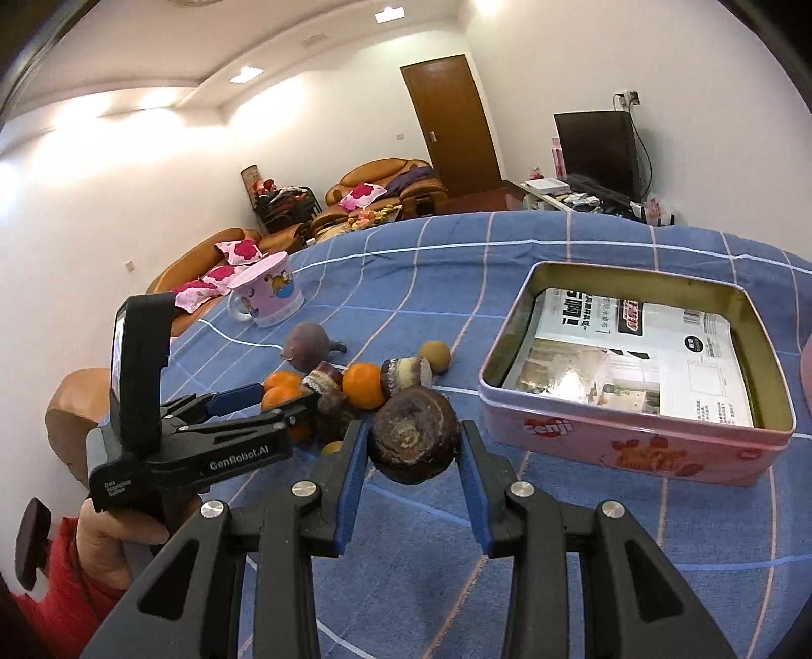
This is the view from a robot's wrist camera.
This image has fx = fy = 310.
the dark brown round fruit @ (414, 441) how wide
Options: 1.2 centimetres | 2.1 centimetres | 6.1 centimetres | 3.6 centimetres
3.6 centimetres
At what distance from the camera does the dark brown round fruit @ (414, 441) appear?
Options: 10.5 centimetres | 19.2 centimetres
10.5 centimetres
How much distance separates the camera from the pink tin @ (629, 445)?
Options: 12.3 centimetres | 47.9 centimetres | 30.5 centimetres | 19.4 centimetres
12.3 centimetres
